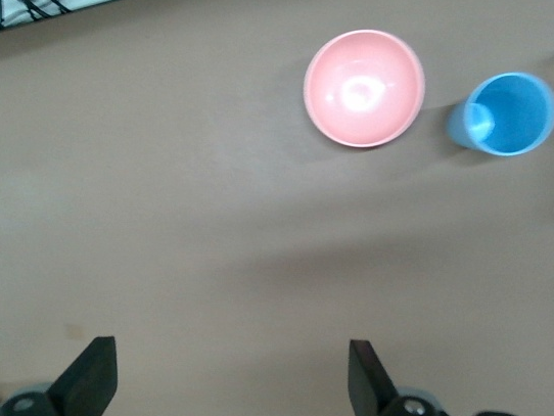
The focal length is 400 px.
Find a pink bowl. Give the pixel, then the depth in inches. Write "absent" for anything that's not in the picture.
(363, 89), 20.0 inches

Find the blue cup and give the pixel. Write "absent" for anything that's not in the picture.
(511, 112)

